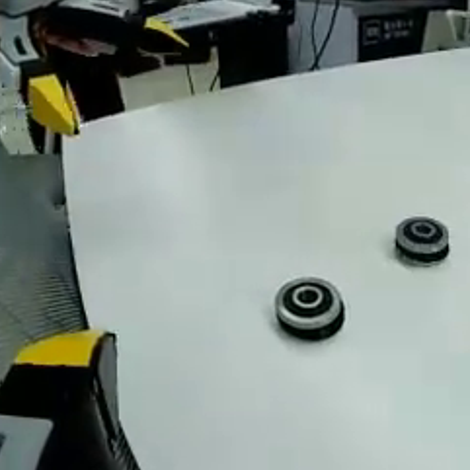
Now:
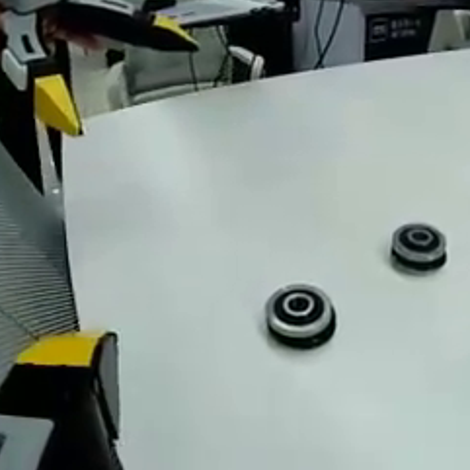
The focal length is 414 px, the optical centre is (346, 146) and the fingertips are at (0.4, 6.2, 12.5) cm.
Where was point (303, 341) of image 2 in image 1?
[312, 332]
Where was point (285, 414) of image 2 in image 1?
[297, 404]
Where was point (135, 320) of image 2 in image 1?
[140, 318]
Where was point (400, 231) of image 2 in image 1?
[404, 224]
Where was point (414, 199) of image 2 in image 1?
[413, 195]
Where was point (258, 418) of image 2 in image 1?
[270, 409]
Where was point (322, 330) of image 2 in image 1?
[331, 322]
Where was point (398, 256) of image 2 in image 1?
[402, 248]
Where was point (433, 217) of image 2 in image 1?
[434, 212]
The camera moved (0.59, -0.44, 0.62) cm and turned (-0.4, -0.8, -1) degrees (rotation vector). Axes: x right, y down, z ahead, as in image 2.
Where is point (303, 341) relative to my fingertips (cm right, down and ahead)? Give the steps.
Same point in image 1: (312, 332)
Lens distortion: large, but it mostly cancels out here
Without the rotation = (312, 332) rotated by (0.4, 0.8, 1) degrees = (315, 328)
Parallax in y = 328 - 341 = -13 px
Pixels from centre = 328 - 146 = 182 px
Depth = (focal length * move down - pixels from centre * move ahead) / parallax = (414 * (-0.44) - 182 * 0.62) / (-13) = (-182.16 - 112.84) / (-13) = -295 / (-13) = 22.7 cm
Right of the camera ≈ -2.6 cm
Down from the camera ≈ 11.6 cm
Offset = (right, down, depth) - fingertips = (-2.6, 11.6, 22.7) - (0.4, 6.2, 12.5) = (-3.0, 5.4, 10.2) cm
Would the fingertips close on that exact spot? no
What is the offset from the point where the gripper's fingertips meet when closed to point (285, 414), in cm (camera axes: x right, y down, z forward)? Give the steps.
Same point in image 1: (297, 404)
Lens distortion: too large to triangulate
Depth by eye ≈ 18.6 cm
Right of the camera ≈ -3.3 cm
Down from the camera ≈ 14.3 cm
Offset = (right, down, depth) - fingertips = (-3.3, 14.3, 18.6) - (0.4, 6.2, 12.5) = (-3.7, 8.1, 6.1) cm
Would the fingertips close on that exact spot? no
